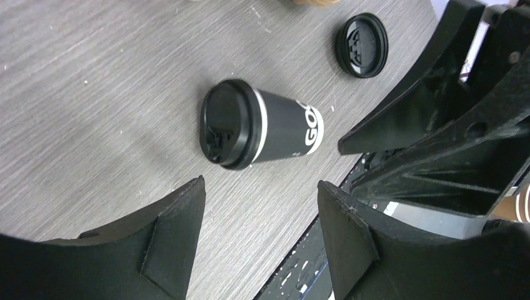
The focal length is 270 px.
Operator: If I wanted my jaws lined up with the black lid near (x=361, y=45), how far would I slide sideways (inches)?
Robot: Best guess: 5.8 in right.
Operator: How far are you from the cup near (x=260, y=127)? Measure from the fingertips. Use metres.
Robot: Looks like 0.099 m.
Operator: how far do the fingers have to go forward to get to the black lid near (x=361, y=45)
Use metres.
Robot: Close to 0.299 m.
